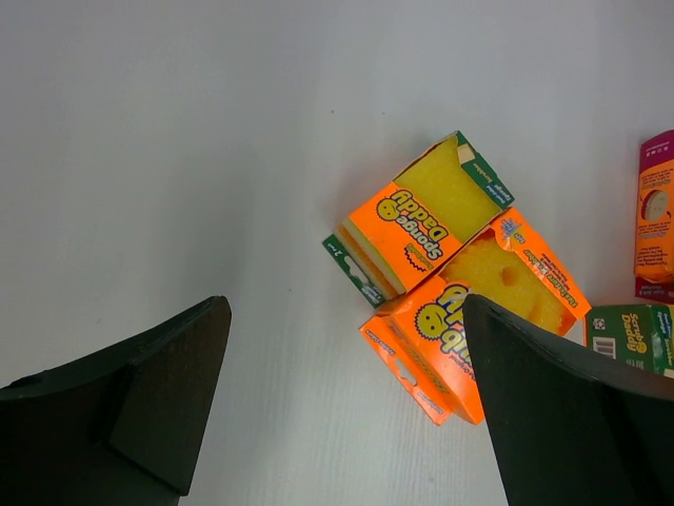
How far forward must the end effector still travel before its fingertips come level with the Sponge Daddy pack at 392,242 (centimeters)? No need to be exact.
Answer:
11 centimeters
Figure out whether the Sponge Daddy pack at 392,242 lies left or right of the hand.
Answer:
right
